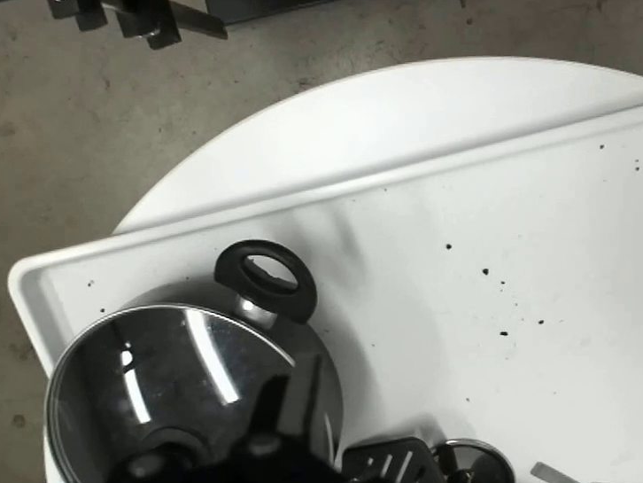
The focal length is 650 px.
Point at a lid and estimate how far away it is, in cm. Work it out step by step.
Location: (164, 384)
Edges: (128, 309), (186, 446)
Span in pixels = √((186 - 128)² + (446 - 309)²) = 149 px
Actual span ≈ 11.8 cm
Distance = focal length · actual span / span in pixels = 650 · 11.8 / 149 = 51.5 cm
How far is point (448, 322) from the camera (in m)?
0.590
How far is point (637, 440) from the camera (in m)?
0.604
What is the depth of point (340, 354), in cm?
61.6
